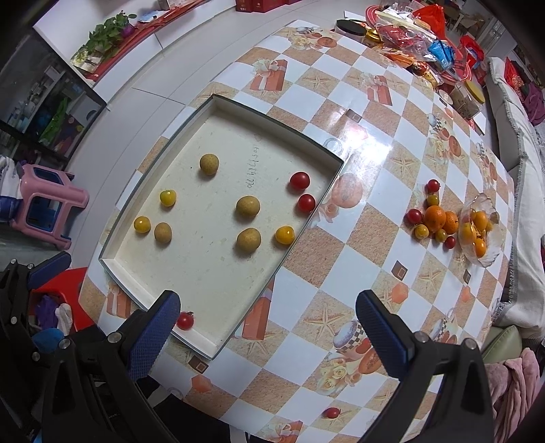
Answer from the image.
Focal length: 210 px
* **the spot at pixel <257, 399> distance from viewpoint (centimeters):** 23.3
* **lens-to-checked-cloth desk at <344, 272> distance (centimeters):** 25.4
* **lens-to-spot at pixel <224, 207> distance (centimeters):** 26.1
* **the spot at pixel <386, 140> observed depth (centimeters):** 27.5
* **estimated 3D distance, the checked-cloth desk at <344, 272> to the spot at pixel <386, 140> (centimeters):** 22.0
* **range offset the spot at pixel <104, 120> behind the spot at pixel <254, 162> (centimeters):** 66.7
